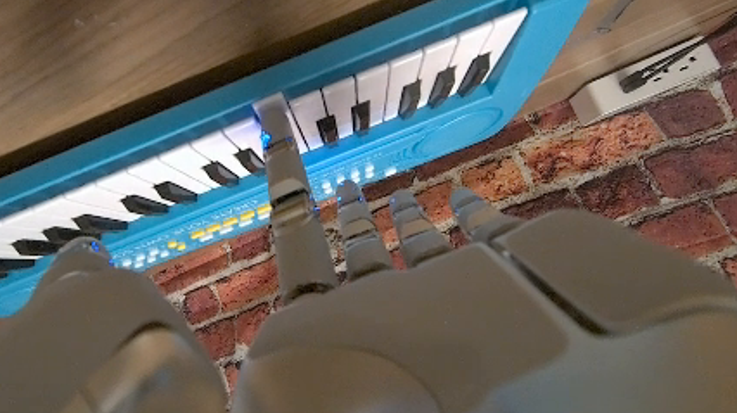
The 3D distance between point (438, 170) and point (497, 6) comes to forty-five centimetres.
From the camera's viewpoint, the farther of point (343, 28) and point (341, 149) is point (341, 149).
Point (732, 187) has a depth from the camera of fifty-six centimetres.
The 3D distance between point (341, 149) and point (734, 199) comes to fifty-seven centimetres.
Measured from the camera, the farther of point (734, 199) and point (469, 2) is point (734, 199).
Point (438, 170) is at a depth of sixty-two centimetres.
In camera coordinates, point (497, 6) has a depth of eighteen centimetres.
